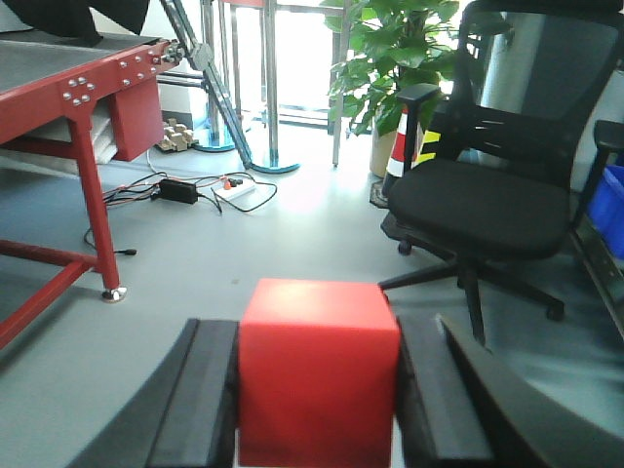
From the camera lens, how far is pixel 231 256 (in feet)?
6.22

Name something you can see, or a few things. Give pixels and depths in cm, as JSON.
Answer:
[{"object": "red-framed table", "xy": [88, 78], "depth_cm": 135.7}, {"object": "magnetic block", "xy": [318, 365], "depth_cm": 9.0}]

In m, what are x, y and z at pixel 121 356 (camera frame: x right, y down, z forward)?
(-0.564, 0.419, 1.434)

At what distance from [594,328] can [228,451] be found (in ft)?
6.03

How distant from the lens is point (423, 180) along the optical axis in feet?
4.99

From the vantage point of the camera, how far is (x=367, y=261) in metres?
1.89

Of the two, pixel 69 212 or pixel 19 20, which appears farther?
pixel 69 212

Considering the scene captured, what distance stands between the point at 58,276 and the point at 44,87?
0.62 metres

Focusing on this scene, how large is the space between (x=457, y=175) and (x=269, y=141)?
126.8 cm

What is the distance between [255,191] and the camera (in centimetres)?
238.1

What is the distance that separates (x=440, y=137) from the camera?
1.76m

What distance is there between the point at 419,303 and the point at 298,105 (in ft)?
5.85

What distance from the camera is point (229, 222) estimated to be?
2121 mm

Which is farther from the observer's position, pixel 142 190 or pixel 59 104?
pixel 142 190

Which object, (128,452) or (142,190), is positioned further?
(142,190)

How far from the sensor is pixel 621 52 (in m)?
1.43

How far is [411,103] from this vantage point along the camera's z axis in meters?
1.46

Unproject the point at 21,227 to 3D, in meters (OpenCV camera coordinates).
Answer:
(-1.211, 0.052, 2.028)
